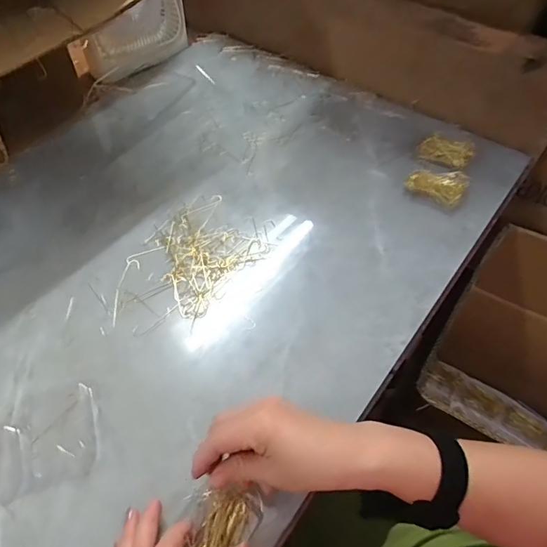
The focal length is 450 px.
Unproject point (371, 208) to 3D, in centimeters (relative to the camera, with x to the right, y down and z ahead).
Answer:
(13.1, -8.7, 61.4)

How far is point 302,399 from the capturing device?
439mm

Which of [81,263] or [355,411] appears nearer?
[355,411]

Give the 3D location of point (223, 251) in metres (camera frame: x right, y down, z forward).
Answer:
(-0.061, -0.027, 0.546)

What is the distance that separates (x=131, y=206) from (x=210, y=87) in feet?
1.016

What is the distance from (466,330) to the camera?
0.911 m

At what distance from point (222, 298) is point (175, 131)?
31.8 centimetres

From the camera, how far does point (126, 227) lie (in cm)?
56.4

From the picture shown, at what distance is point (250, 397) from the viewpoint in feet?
1.435

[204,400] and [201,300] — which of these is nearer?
[204,400]

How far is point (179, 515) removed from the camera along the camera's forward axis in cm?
36.6

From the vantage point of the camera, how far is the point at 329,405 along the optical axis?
43.8 centimetres

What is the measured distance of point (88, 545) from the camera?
0.357 meters

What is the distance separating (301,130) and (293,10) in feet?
0.746

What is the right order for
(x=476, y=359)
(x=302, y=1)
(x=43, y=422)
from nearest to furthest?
1. (x=43, y=422)
2. (x=302, y=1)
3. (x=476, y=359)

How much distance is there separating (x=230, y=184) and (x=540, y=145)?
460mm

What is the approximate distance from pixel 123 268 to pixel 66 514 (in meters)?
0.264

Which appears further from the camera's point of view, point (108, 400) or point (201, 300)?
point (201, 300)

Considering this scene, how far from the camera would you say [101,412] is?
0.422 metres

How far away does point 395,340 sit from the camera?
1.590 ft

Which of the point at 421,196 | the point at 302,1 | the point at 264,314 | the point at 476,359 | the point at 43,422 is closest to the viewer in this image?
the point at 43,422

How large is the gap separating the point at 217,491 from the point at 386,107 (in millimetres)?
649

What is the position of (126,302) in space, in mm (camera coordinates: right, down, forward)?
(-165, 33, 497)
